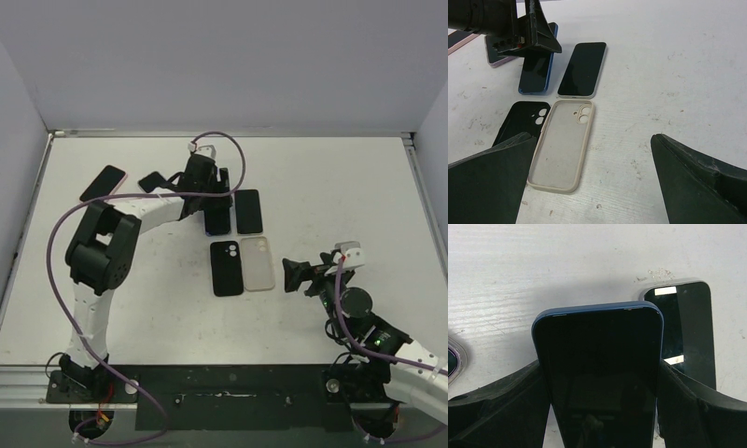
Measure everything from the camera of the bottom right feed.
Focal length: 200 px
<question>Say how far the tool tip is from the blue-rimmed phone at column 598, row 336. Measure in centimeters.</question>
<answer>4.6 centimetres.</answer>
